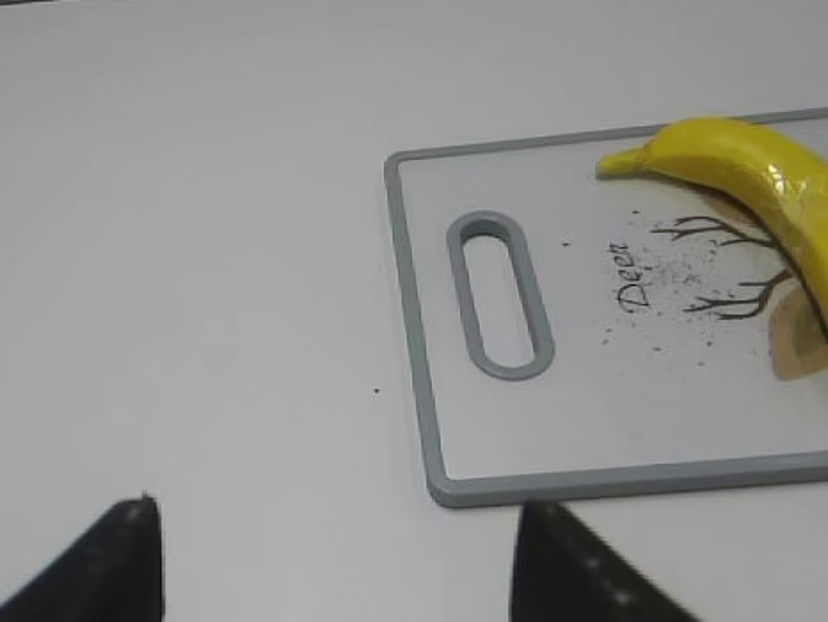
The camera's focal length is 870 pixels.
How far to go forward till I'm level with the banana?
[A] 21 centimetres
[B] 30 centimetres
[C] 45 centimetres
[D] 14 centimetres
[B]
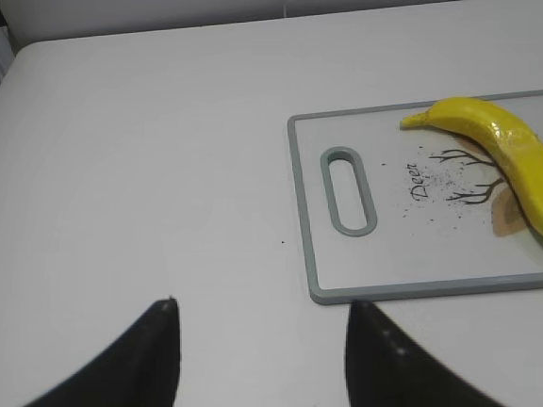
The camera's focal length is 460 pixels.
How far to go forward till I'm level with the banana?
[A] 31 centimetres
[B] 55 centimetres
[C] 99 centimetres
[D] 179 centimetres
[A]
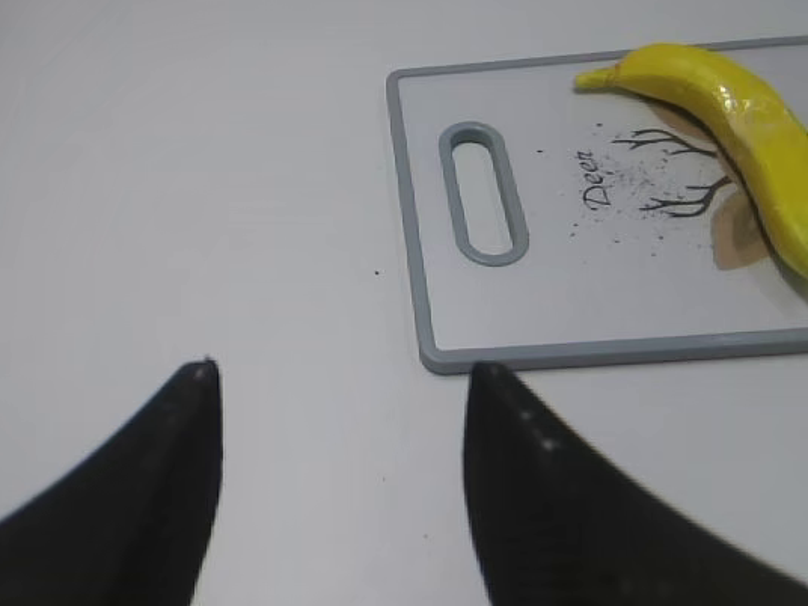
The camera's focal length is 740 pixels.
How far to go forward till I'm level with the banana?
[A] 31 centimetres
[B] 16 centimetres
[A]
